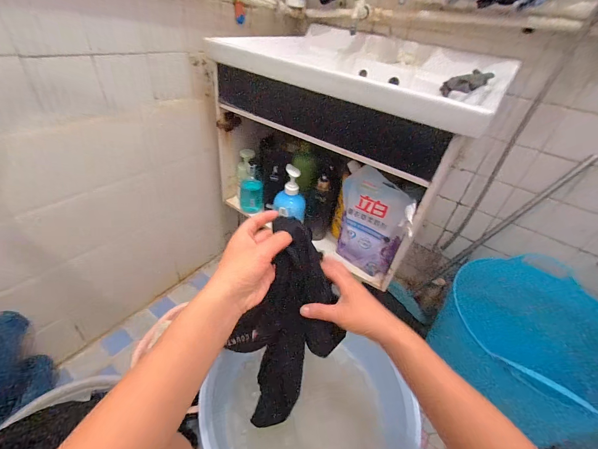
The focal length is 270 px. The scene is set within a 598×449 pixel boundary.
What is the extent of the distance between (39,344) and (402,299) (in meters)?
1.106

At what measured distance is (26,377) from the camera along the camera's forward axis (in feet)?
2.042

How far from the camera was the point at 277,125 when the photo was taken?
636mm

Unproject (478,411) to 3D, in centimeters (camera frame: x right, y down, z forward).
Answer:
(18.0, 18.7, 27.2)

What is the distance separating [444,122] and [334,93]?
0.681 feet

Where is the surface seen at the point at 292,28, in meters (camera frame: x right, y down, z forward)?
(-0.021, -0.644, 0.892)

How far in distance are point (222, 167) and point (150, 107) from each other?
0.787 ft

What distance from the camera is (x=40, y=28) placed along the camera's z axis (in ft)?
1.483

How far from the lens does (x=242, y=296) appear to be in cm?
27.1

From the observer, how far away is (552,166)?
2.372 ft

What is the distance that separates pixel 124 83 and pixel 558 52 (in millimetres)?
947

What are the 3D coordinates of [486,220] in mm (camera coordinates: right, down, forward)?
(617, -14, 893)

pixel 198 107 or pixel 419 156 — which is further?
pixel 198 107

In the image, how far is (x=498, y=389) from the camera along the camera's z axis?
75.6cm

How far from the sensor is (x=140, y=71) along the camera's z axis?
60.2 centimetres

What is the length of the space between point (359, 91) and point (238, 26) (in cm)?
49.6

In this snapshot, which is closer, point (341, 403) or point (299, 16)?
point (341, 403)

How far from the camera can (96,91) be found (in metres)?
0.556

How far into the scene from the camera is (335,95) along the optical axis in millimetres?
520

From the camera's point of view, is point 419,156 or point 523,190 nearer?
point 419,156

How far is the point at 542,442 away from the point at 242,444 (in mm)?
714

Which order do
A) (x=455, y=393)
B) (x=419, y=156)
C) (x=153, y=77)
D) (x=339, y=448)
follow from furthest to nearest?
1. (x=153, y=77)
2. (x=339, y=448)
3. (x=419, y=156)
4. (x=455, y=393)

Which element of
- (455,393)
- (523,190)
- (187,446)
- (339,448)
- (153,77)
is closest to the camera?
(455,393)
